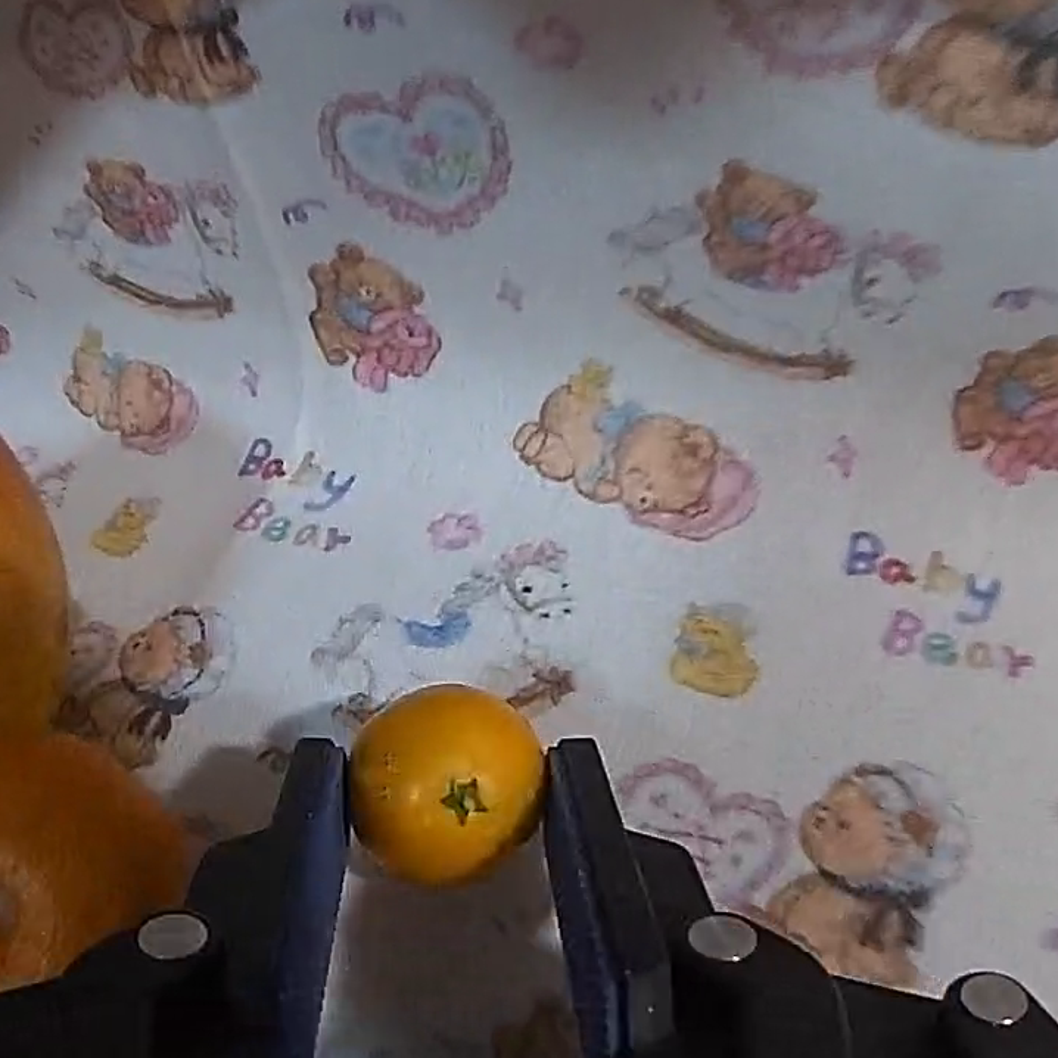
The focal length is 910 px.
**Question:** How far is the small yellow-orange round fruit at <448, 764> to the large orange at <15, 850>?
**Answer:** About 58 millimetres apart.

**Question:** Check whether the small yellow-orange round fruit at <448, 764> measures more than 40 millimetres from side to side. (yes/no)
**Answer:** no

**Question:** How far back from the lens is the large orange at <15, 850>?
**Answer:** Around 103 millimetres.

